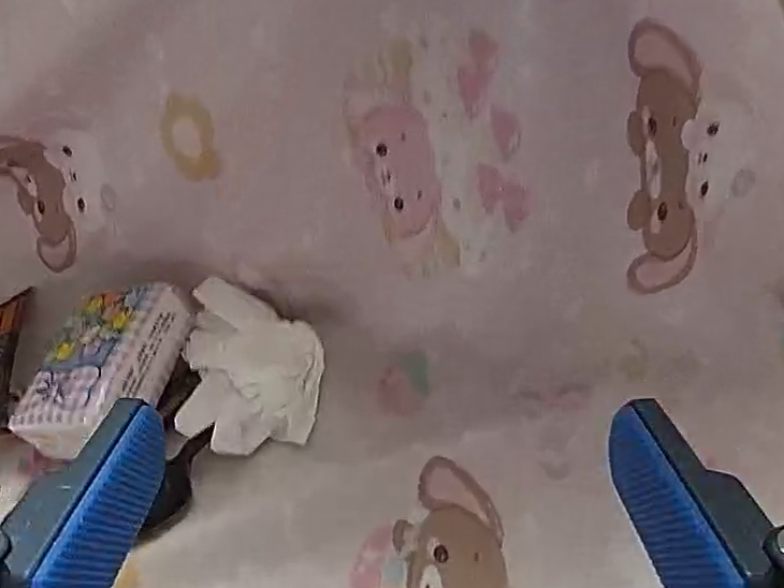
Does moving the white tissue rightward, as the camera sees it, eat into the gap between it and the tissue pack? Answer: no
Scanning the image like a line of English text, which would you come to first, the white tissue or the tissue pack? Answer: the tissue pack
